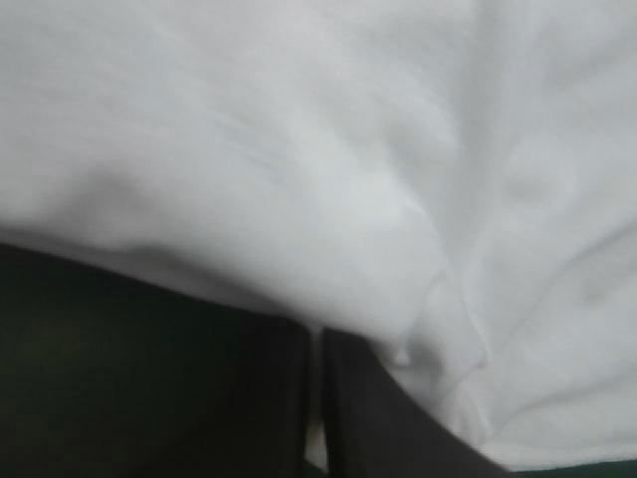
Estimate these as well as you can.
the T-shirt at <298, 149> to the point at <121, 99> straight line: 0.032 meters
the T-shirt at <298, 149> depth from viewpoint: 0.093 meters
d(the point at <136, 147>, the point at <466, 266>): 0.076 meters
spatial distance the point at <414, 205> to the point at <295, 341>: 0.038 meters
the point at <379, 213> distance from the point at <265, 213>: 0.025 meters
the point at <121, 99> camera range: 0.083 meters
